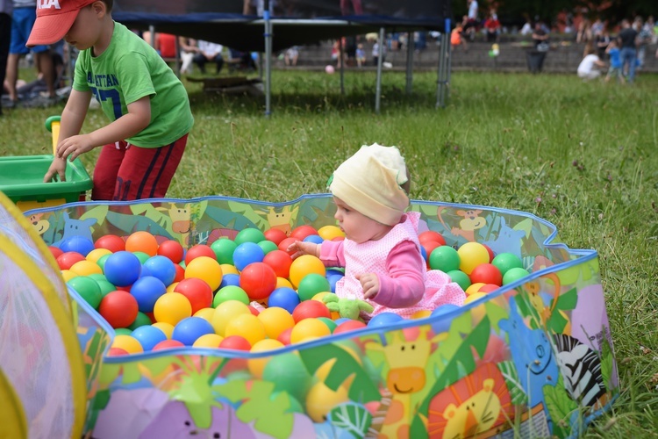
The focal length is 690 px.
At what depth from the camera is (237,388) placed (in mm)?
1390

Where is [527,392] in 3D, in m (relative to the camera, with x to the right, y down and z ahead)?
(0.46, 0.40, 1.60)

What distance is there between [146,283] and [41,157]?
47.1 inches

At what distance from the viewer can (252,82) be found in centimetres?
850

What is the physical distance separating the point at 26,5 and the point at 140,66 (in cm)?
494

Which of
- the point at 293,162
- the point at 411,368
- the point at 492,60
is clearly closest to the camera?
the point at 411,368

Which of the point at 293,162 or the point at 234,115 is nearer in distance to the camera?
the point at 293,162

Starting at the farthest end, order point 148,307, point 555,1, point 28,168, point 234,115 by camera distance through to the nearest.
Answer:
point 555,1, point 234,115, point 28,168, point 148,307

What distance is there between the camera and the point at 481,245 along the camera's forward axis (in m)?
2.68

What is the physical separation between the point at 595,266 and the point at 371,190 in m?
0.66

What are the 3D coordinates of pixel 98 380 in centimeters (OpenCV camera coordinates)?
(-46, 32, 139)

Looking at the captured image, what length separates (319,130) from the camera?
4797 millimetres

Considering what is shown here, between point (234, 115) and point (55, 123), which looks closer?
point (55, 123)

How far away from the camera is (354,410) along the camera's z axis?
145cm

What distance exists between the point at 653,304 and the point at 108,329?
1.76 metres

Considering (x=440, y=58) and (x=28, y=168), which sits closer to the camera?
(x=28, y=168)

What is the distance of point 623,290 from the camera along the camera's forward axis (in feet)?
7.69

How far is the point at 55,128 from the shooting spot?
10.7 ft

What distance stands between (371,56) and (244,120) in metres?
15.9

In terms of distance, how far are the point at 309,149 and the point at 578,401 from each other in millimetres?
2802

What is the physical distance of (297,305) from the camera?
224 centimetres

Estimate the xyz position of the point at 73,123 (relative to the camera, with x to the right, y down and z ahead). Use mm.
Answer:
(-1106, -416, 3004)

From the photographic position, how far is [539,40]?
1900cm
